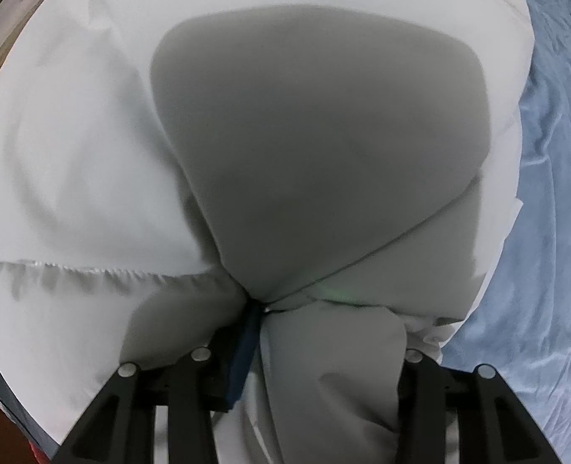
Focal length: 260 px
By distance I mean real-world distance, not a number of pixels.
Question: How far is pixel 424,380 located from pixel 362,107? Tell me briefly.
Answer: ~7.2cm

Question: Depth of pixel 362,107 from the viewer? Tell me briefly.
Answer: 5.1cm from the camera.

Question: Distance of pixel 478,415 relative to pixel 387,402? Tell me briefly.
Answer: About 2.8cm.

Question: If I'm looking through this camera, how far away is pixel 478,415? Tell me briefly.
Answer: 4.0cm, roughly.

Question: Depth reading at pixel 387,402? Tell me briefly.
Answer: Around 5.6cm.

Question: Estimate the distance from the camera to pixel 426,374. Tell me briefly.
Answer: Its depth is about 5.7cm.

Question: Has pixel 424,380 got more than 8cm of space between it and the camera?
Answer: nope

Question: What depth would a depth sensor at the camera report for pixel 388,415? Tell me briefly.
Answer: It's 5.4cm away.

